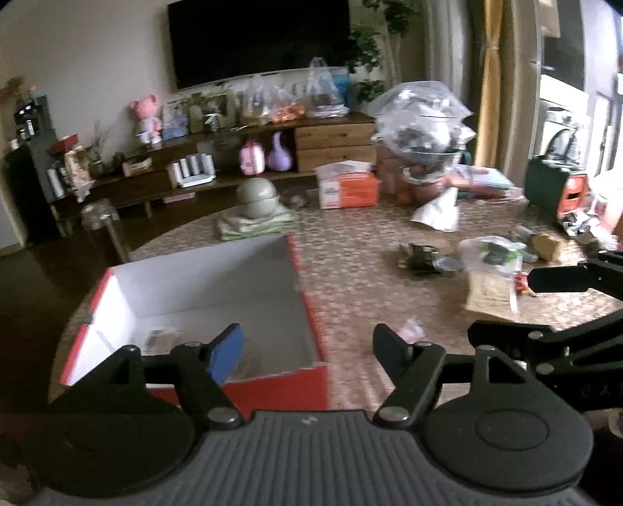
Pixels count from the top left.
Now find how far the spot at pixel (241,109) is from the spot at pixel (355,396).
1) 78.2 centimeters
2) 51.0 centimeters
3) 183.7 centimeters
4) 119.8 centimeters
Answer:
3)
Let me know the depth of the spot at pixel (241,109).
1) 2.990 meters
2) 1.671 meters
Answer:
2)
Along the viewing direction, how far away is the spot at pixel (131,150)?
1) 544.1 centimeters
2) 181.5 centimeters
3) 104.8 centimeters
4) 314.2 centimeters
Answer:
2)
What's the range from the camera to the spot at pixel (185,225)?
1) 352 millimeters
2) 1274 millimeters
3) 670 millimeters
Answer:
3)
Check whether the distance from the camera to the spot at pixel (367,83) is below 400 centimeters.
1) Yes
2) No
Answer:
1)
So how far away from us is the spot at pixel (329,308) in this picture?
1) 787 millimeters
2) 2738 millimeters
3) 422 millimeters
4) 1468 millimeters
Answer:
3)
